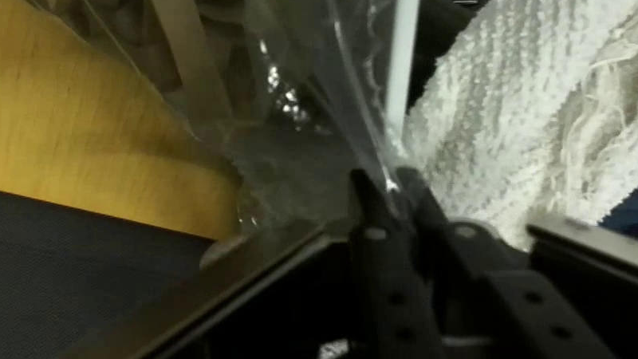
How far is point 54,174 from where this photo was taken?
1.244 feet

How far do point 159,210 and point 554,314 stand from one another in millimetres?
350

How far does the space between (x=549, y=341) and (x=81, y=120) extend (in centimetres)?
32.5

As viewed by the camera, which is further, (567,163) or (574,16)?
(567,163)

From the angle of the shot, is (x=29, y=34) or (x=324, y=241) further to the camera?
(x=29, y=34)

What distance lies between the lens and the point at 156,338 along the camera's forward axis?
9.3 centimetres

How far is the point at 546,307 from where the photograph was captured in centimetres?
9.6

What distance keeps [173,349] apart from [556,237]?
8.1cm

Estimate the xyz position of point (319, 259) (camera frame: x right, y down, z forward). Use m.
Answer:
(0.000, 0.016, 0.122)

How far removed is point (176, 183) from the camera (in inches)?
15.58

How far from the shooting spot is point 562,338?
91 mm

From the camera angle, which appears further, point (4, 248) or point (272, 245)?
point (4, 248)

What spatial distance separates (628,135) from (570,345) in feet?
0.515

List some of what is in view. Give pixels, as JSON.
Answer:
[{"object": "white knitted cloth", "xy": [576, 69]}]

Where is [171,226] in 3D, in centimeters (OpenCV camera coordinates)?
(-10.7, 3.4, 42.3)

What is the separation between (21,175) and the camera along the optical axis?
1.240ft

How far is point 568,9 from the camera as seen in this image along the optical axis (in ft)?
0.601

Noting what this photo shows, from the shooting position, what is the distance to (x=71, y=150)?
14.45 inches
